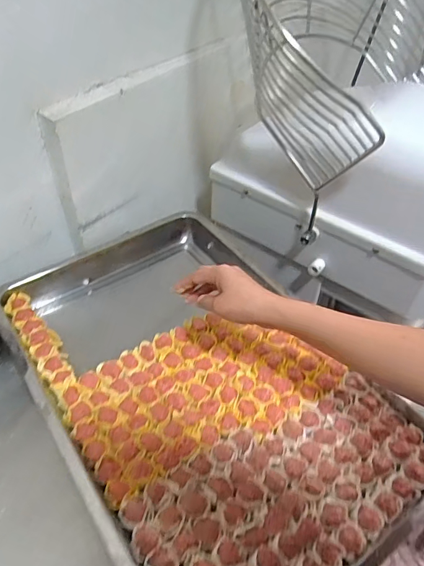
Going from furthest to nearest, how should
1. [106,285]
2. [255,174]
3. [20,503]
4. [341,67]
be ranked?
[341,67]
[255,174]
[106,285]
[20,503]

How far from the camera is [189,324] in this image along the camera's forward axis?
637mm

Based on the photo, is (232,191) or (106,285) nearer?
(106,285)

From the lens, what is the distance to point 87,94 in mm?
677

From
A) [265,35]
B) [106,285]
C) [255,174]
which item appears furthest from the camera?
[255,174]

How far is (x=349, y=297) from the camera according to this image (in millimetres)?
830

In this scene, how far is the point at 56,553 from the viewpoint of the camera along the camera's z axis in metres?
0.46

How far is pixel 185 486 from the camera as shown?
48.0cm

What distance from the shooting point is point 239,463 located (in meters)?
0.51

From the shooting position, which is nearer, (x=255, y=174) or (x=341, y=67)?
(x=255, y=174)

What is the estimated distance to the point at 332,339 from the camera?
449 millimetres

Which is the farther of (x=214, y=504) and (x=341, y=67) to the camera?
(x=341, y=67)

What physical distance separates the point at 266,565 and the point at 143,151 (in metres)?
0.64

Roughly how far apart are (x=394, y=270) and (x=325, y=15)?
0.50 metres

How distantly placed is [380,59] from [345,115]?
1.219ft

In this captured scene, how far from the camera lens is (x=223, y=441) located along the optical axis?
0.52 meters

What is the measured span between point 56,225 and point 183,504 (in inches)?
19.67

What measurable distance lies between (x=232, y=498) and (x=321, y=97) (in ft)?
1.73

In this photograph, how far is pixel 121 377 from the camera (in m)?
0.57

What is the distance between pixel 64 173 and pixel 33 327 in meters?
0.26

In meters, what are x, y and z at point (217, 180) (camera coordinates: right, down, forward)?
(0.011, -0.200, 0.864)

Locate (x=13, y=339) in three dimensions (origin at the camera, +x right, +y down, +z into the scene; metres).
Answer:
(-0.288, 0.082, 0.619)

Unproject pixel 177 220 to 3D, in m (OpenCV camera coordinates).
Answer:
(-0.064, -0.112, 0.793)
